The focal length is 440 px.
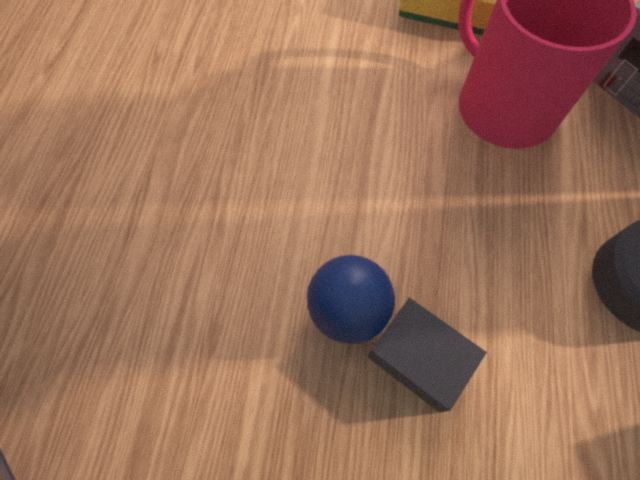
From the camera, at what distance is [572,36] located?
33.9 centimetres

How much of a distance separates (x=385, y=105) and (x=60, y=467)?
1.161 feet

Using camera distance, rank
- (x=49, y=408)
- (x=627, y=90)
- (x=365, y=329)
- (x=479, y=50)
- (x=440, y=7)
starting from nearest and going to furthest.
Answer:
1. (x=365, y=329)
2. (x=49, y=408)
3. (x=479, y=50)
4. (x=627, y=90)
5. (x=440, y=7)

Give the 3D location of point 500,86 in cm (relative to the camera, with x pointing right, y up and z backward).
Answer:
(12.9, 11.0, -31.7)

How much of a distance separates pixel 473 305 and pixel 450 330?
0.150 feet

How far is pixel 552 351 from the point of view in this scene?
0.977ft

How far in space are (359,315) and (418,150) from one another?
16.8 centimetres

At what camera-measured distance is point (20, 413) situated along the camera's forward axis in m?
0.29

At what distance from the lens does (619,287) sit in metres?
0.29

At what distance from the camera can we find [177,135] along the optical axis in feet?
1.23

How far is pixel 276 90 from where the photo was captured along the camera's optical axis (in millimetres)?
391

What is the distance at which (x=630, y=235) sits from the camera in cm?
29.2

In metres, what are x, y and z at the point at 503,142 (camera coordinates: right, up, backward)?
(0.148, 0.079, -0.358)

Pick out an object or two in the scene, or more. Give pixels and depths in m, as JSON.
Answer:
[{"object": "block", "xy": [427, 356], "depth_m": 0.270}]

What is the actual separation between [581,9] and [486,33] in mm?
75

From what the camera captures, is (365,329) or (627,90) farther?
(627,90)

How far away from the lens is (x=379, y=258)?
1.071 feet

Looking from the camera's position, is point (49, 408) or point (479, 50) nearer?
point (49, 408)
